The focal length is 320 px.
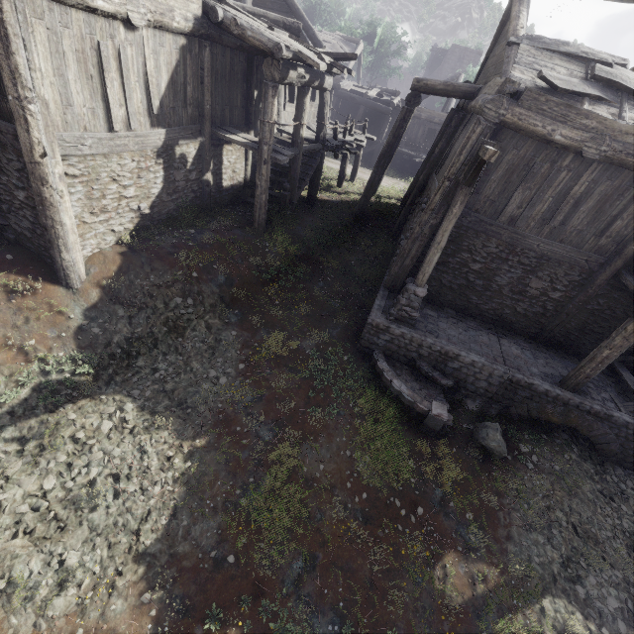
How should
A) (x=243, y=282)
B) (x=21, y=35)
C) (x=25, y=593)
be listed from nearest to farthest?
1. (x=25, y=593)
2. (x=21, y=35)
3. (x=243, y=282)

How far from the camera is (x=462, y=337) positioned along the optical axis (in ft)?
31.2

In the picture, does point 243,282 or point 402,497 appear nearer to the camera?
point 402,497

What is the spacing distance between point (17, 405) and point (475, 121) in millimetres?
12061

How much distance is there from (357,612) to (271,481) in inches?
102

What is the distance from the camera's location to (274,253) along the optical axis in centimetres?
1102

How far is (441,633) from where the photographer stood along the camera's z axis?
562 cm

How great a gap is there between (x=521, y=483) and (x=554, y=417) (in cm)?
212

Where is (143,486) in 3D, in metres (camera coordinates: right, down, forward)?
(-3.35, 3.28, 6.11)

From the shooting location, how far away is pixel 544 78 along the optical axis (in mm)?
7449

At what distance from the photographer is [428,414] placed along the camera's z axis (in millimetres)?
7891

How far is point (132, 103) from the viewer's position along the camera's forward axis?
7426mm

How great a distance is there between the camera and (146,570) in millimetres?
5305

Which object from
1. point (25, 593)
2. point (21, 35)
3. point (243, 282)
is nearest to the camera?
point (25, 593)

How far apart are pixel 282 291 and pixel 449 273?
5388 millimetres

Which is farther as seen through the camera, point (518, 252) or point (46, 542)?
point (518, 252)

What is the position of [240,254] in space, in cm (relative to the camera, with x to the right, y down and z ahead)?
(-247, -202, 1018)

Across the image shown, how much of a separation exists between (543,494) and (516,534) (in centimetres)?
140

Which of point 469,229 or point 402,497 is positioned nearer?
point 402,497

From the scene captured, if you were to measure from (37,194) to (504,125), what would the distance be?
34.7 feet

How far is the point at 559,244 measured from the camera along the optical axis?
877 cm

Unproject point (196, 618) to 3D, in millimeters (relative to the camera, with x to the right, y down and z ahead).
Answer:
(-1918, 4806, 5051)

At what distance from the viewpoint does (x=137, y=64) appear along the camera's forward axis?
727 centimetres
